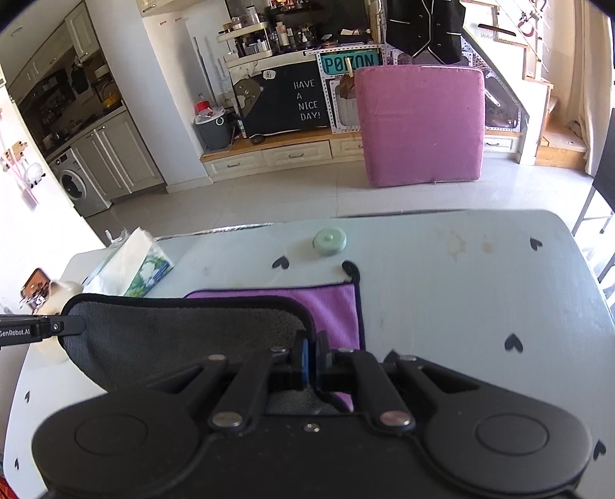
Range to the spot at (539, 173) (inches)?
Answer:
61.8 in
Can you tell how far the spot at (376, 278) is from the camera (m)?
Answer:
0.395 m
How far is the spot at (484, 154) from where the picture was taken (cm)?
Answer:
173.7 cm
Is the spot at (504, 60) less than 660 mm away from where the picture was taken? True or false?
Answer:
False
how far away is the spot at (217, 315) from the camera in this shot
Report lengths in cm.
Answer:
16.5 cm
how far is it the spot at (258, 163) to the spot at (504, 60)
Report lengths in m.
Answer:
1.902 m
